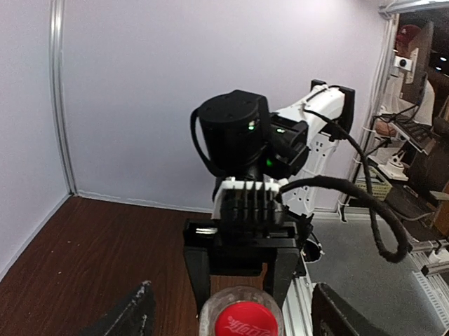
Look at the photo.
For the gripper to line up with the small bottle at <240, 311>, what vertical move in the gripper's own frame is needed in inches?
Down: 0.4 inches.
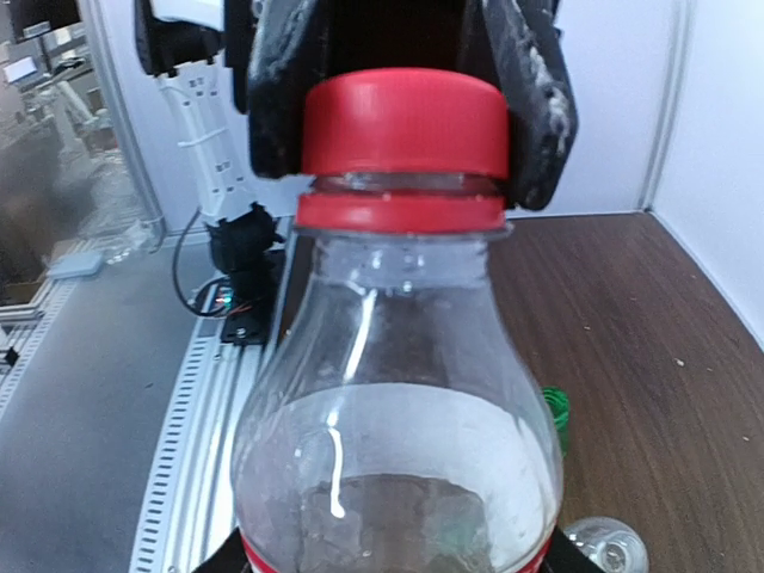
For the gripper to line up with the bottle at <396, 448>, what vertical move in the gripper's own frame is needed in inches?
Up: 1.7 inches.
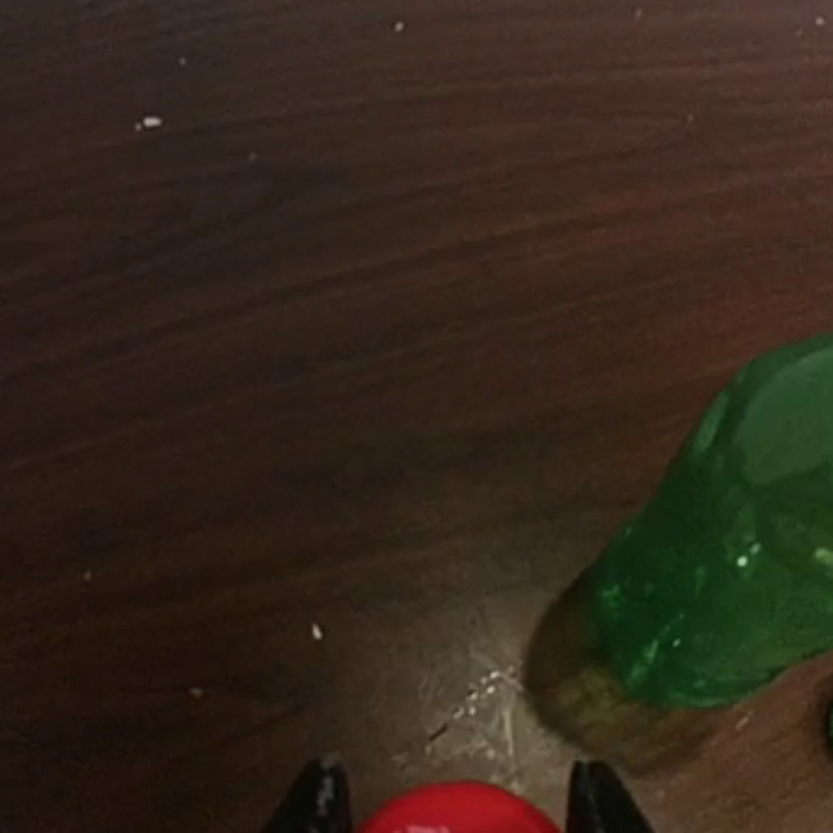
For the gripper to line up with the bottle at <797, 523>, what vertical move in the gripper's own frame is needed in inches?
Up: 0.3 inches.
